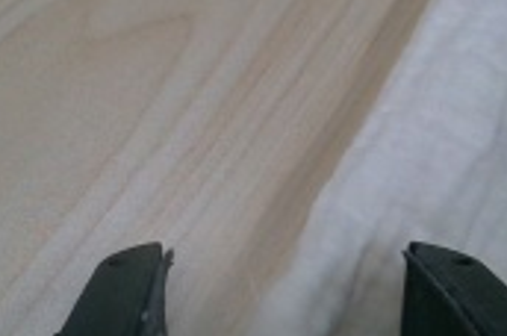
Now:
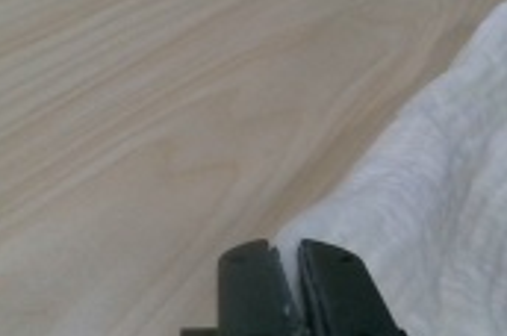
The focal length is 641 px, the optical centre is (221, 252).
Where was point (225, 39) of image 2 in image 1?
out of view
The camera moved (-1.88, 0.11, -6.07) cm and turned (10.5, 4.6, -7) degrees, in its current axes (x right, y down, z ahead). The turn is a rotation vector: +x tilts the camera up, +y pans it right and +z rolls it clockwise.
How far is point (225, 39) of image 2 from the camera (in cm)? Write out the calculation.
In image 1: out of view, so can't triangulate
Estimated depth ≈ 24.8 cm
